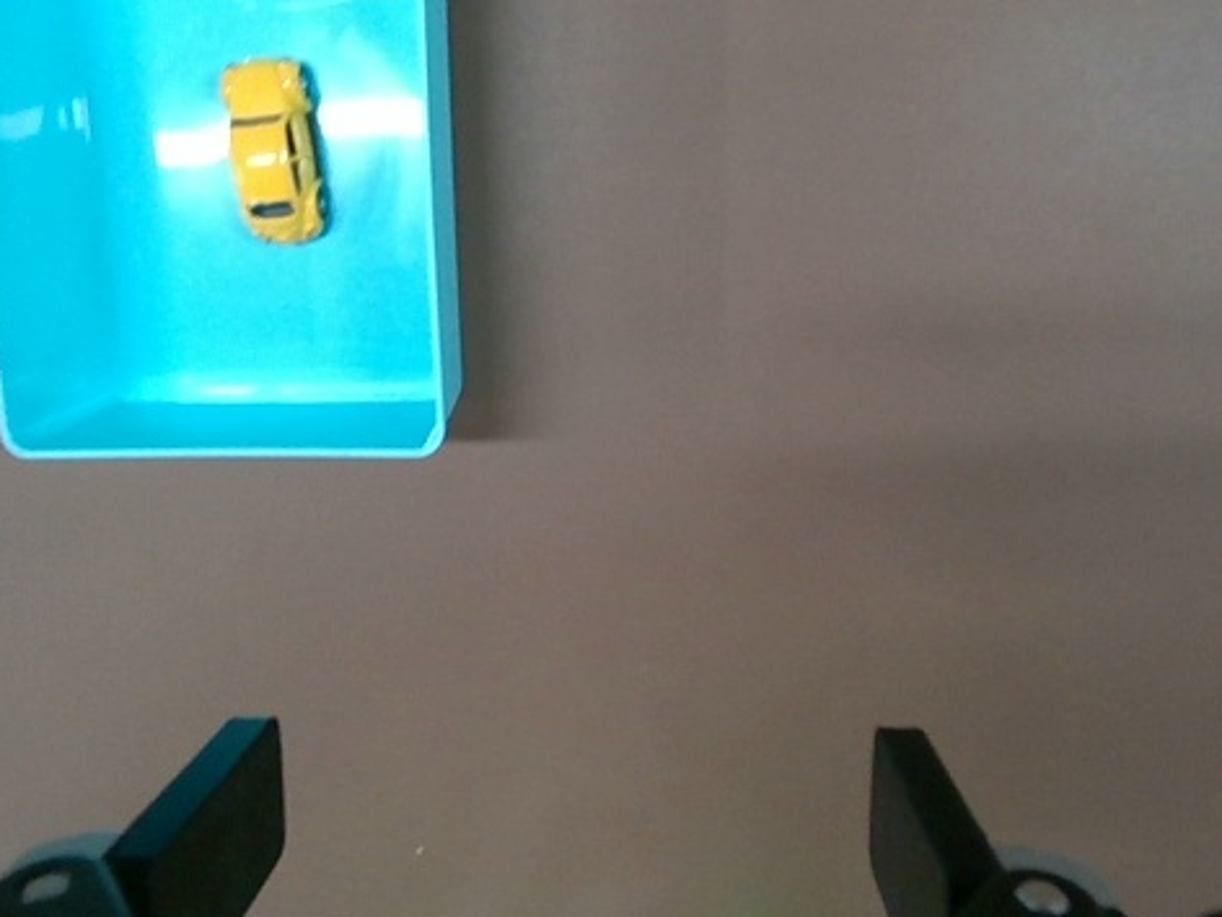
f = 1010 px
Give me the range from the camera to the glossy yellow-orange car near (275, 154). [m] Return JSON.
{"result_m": 0.564}

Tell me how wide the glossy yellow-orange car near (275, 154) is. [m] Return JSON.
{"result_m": 0.047}

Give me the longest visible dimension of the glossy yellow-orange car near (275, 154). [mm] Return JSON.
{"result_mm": 102}

